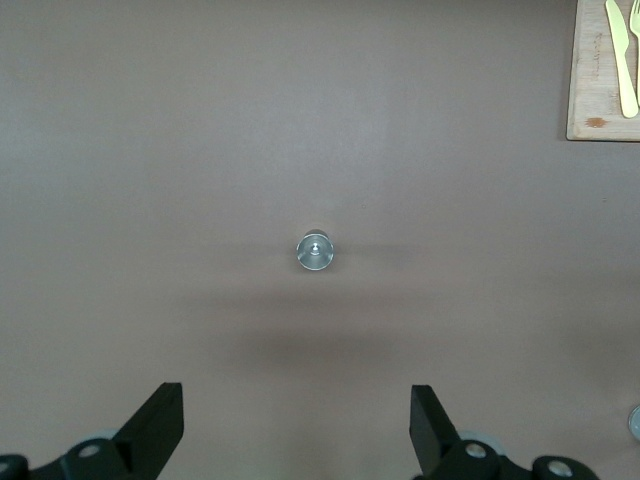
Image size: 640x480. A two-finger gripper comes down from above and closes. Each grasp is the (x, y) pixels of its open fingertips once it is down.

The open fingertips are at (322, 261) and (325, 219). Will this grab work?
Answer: No

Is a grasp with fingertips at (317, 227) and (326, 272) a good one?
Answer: Yes

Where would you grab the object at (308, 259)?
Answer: [[291, 249], [339, 252]]

